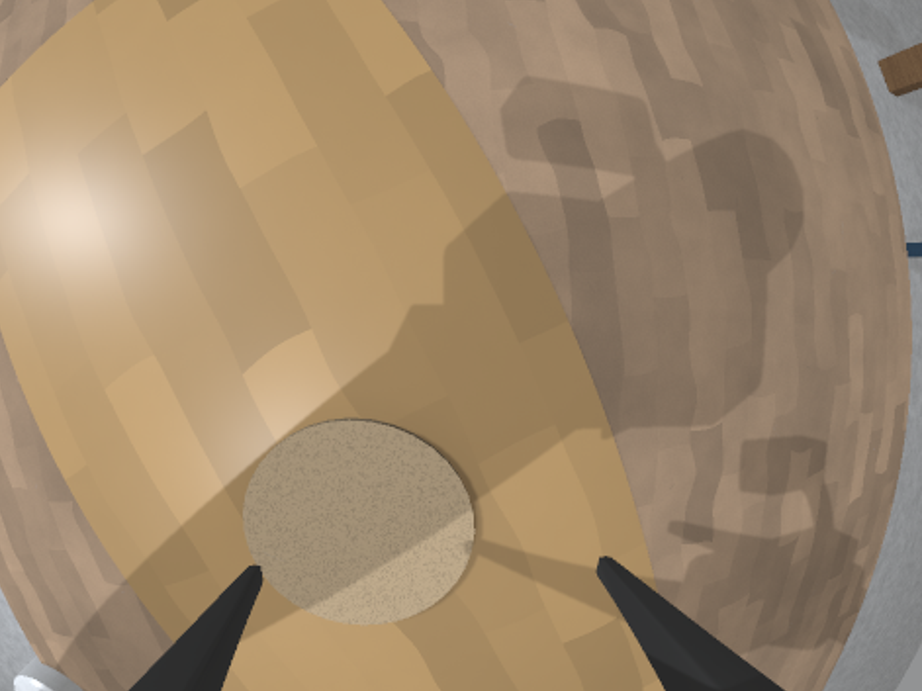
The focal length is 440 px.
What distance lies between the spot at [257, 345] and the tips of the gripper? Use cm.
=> That's about 10.6 centimetres.
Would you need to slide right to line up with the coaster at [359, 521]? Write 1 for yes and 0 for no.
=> 0
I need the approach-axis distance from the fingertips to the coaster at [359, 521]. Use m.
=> Around 0.060 metres forward.
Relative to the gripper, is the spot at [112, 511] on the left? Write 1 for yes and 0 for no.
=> 1
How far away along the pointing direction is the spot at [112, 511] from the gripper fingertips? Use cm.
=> About 6.8 centimetres, forward only.
